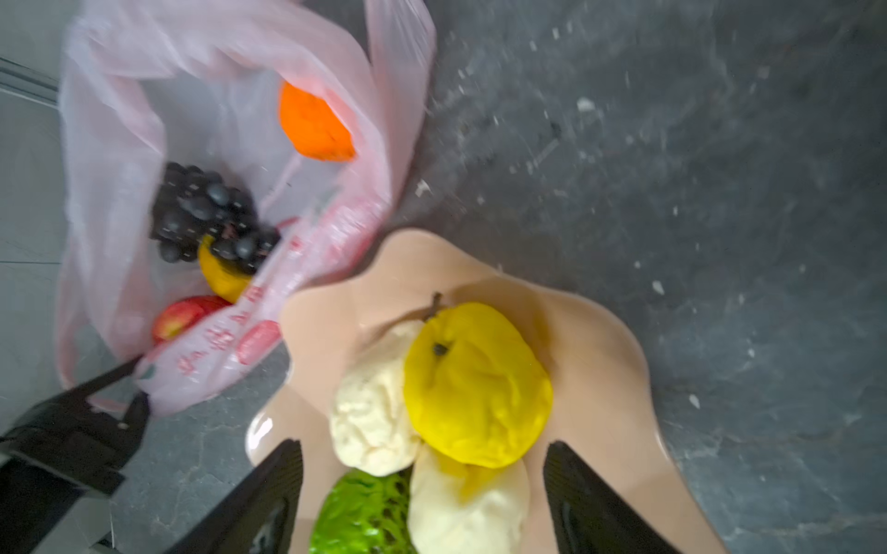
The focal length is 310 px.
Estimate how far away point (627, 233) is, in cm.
17.4
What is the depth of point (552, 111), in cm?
19.1
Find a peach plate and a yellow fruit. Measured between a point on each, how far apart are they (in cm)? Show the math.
Peach plate: pixel (586, 349), depth ≈ 13.2 cm
Yellow fruit: pixel (476, 377), depth ≈ 12.8 cm
Offset across the image ≈ 4.9 cm
Depth offset = 13.2 - 12.8 = 0.4 cm
Straight-line distance = √(offset across the image² + depth offset²) = √(4.9² + 0.4²) = 4.9 cm
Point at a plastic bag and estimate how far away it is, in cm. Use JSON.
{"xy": [136, 49], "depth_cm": 22.7}
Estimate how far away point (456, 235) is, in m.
0.22
